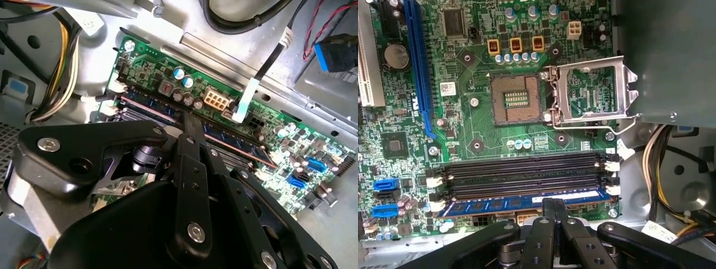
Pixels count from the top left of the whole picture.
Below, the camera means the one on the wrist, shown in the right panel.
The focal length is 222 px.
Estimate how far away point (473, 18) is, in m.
0.184
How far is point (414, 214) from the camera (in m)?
0.202
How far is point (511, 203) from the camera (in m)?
0.174
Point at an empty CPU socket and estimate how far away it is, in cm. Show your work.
Pixel: (516, 99)
Opposite edges: (513, 76), (517, 123)
Span in the image = √((517 - 513)² + (123 - 76)²) = 47 px
True span ≈ 4.0 cm
Depth = focal length × true span / span in the image = 222 × 4.0 / 47 = 18.9 cm
